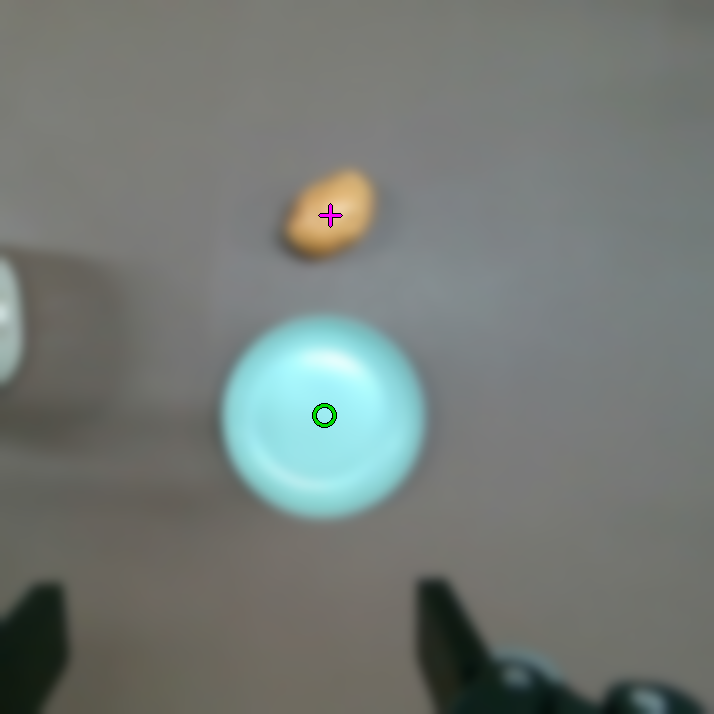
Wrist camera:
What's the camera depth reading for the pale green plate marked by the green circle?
I'd say 60.4cm.

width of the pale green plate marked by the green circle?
My estimate is 19.9cm.

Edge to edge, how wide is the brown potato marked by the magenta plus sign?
9.2cm or so.

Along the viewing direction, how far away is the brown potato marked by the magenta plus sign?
54.7cm or so.

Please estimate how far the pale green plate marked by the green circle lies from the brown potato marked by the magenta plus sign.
Straight line: 19.7cm.

